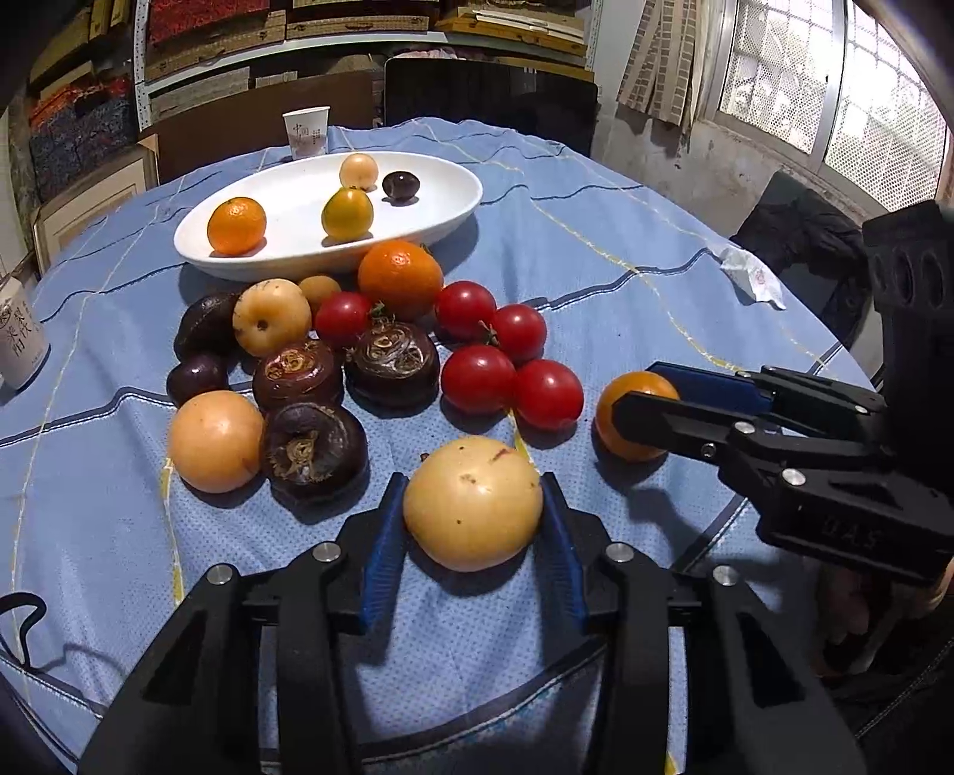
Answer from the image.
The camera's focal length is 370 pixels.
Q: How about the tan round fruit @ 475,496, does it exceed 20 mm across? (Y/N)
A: Y
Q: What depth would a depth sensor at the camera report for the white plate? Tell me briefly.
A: Around 299 mm.
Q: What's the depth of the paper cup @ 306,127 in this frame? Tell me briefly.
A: 384 mm from the camera.
